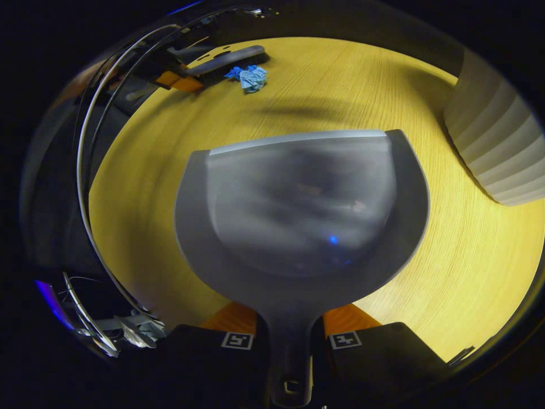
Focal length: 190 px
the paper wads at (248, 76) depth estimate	183 millimeters
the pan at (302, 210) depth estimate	142 millimeters
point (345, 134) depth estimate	138 millimeters
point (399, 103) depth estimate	150 millimeters
